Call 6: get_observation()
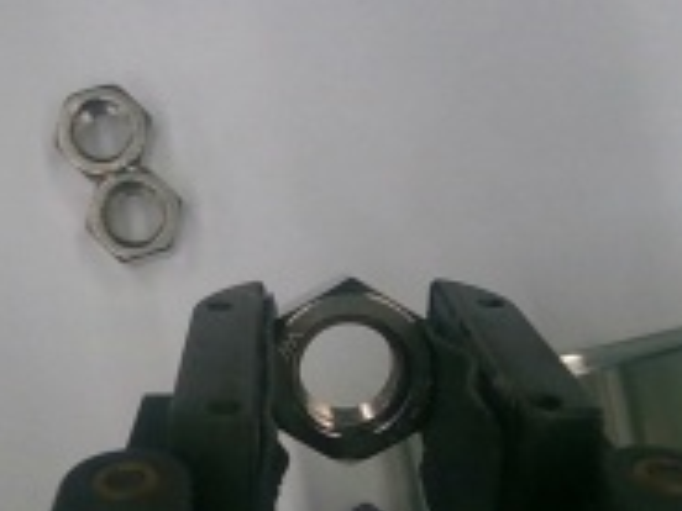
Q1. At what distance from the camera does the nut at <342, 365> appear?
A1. about 196 mm

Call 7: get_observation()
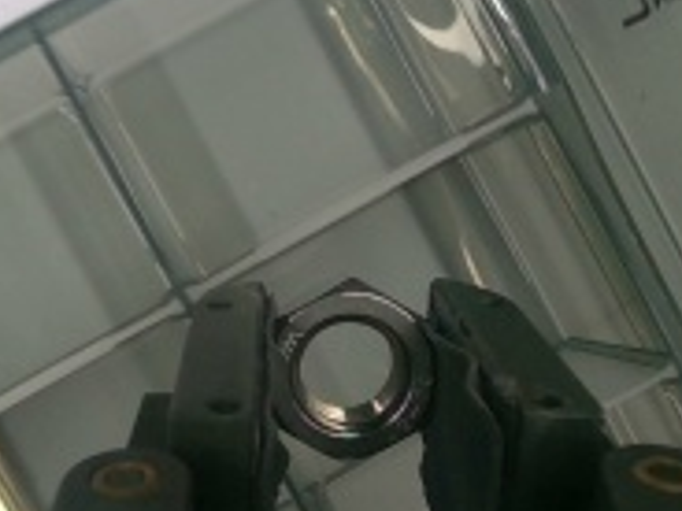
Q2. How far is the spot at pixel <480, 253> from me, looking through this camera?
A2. about 167 mm

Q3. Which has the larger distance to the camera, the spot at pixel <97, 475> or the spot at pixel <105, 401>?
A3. the spot at pixel <105, 401>

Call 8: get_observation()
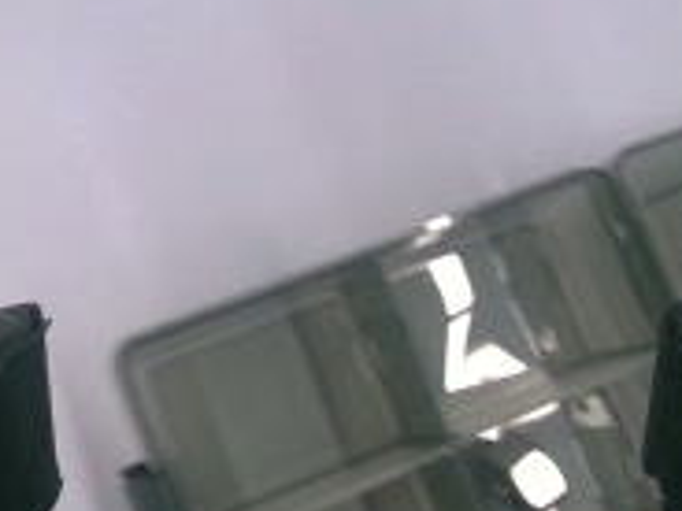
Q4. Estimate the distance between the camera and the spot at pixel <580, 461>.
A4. about 229 mm

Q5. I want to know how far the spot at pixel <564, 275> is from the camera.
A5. about 238 mm

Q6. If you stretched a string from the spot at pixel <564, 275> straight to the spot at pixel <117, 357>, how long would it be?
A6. about 129 mm

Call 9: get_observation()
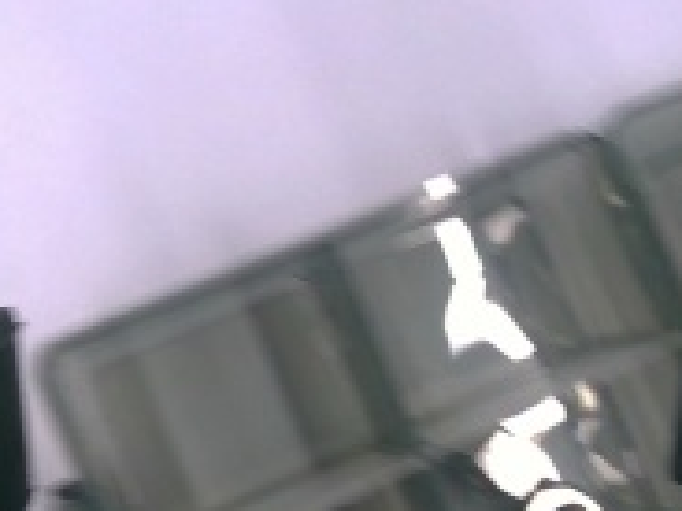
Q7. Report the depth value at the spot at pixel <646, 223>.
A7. about 183 mm

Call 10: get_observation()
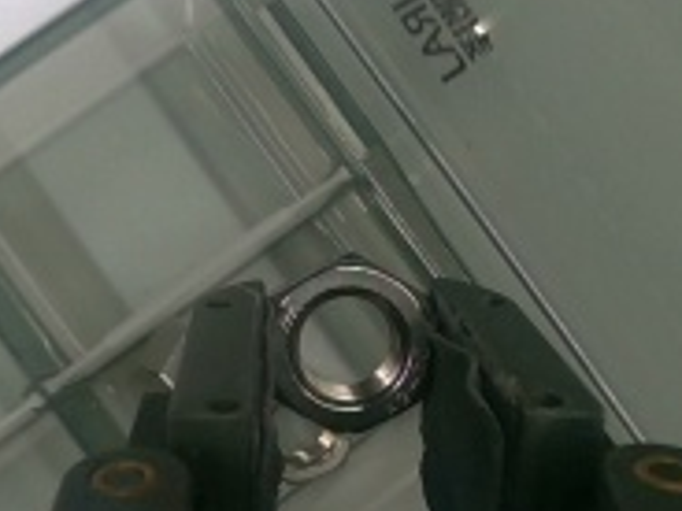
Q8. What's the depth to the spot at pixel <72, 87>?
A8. about 167 mm

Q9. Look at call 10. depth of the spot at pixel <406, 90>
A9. about 162 mm

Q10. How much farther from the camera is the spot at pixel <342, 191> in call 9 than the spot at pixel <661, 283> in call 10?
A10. 32 mm

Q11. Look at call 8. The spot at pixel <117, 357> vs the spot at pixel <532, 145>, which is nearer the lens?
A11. the spot at pixel <117, 357>

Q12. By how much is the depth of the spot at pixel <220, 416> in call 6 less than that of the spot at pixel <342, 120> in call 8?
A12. 163 mm

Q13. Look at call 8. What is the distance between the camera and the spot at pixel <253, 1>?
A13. about 239 mm

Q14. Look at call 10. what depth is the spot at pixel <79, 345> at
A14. about 164 mm

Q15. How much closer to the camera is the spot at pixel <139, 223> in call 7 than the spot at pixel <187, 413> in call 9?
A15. 33 mm

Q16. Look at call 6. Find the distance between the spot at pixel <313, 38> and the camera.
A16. about 201 mm

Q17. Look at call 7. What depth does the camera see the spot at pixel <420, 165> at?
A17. about 154 mm

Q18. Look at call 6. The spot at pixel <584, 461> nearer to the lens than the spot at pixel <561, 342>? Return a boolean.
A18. true

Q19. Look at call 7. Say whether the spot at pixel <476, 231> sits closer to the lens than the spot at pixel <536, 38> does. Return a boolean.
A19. false

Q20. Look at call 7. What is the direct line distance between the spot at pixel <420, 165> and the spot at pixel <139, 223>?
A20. about 56 mm

